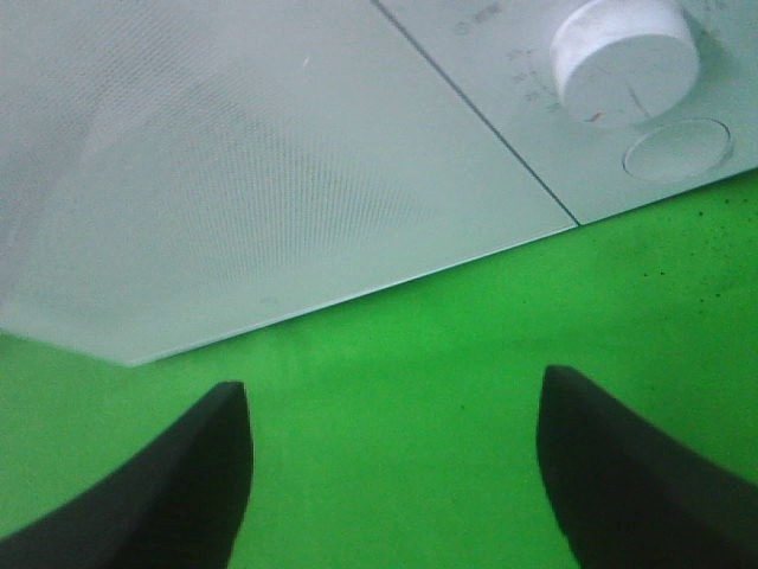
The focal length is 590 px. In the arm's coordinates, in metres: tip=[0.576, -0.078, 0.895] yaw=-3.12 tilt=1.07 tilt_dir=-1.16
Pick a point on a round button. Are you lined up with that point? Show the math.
Round button: at (680, 151)
Going straight down, the gripper lands at: (598, 526)
Offset right in the picture ≈ 0.068 m
Offset up in the picture ≈ 0.100 m
Picture right, in the arm's axes = (cos(yaw), sin(yaw)) = (cos(-3.12), sin(-3.12)) = (-1.000, -0.022)
Picture up, in the arm's axes = (-sin(yaw), cos(yaw)) = (0.022, -1.000)
Move = offset right * picture right + offset up * picture up = 0.068 * (-1.000, -0.022) + 0.100 * (0.022, -1.000) = (-0.066, -0.101) m
Goal = tip + move = (0.576, -0.078) + (-0.066, -0.101) = (0.510, -0.179) m
Distance to move = sqrt((-0.066)^2 + (-0.101)^2) = 0.121 m
Lined up (within 0.02 m)? 0.121 >= 0.02, so no
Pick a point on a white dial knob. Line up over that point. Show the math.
White dial knob: at (624, 58)
Going straight down, the gripper lands at: (598, 526)
Offset right in the picture ≈ 0.063 m
Offset up in the picture ≈ 0.088 m
Picture right, in the arm's axes = (cos(yaw), sin(yaw)) = (cos(-3.12), sin(-3.12)) = (-1.000, -0.022)
Picture up, in the arm's axes = (-sin(yaw), cos(yaw)) = (0.022, -1.000)
Move = offset right * picture right + offset up * picture up = 0.063 * (-1.000, -0.022) + 0.088 * (0.022, -1.000) = (-0.061, -0.089) m
Goal = tip + move = (0.576, -0.078) + (-0.061, -0.089) = (0.515, -0.167) m
Distance to move = sqrt((-0.061)^2 + (-0.089)^2) = 0.108 m
Already lined up (within 0.02 m)? 0.108 >= 0.02, so no
